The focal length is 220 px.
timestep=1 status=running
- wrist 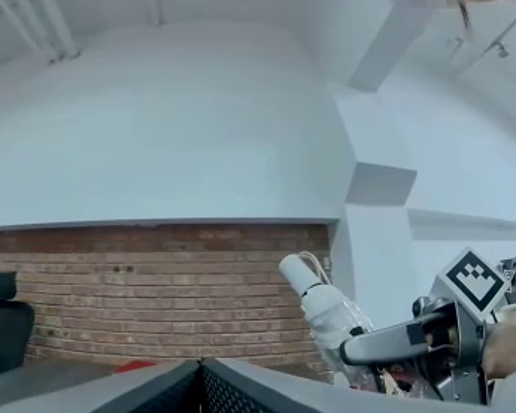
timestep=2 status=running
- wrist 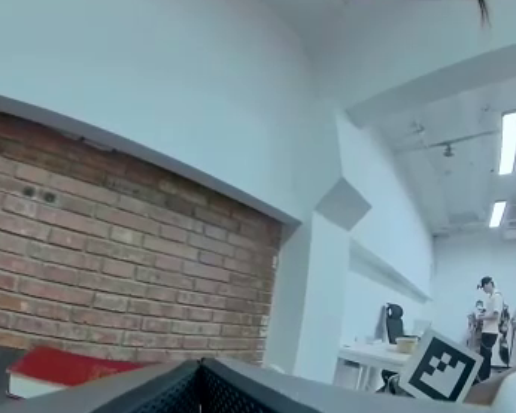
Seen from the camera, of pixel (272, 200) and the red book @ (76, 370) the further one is pixel (272, 200).
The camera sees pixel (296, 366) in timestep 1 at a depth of 0.887 meters.
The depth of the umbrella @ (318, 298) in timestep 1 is 0.252 meters.
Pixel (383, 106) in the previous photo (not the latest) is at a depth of 1.294 meters.
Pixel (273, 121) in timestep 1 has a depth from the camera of 1.328 meters.
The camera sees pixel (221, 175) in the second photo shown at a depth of 0.883 meters.
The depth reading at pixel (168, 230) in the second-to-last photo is 1.117 meters.
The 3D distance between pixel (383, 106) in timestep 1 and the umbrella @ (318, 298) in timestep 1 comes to 1.425 meters.
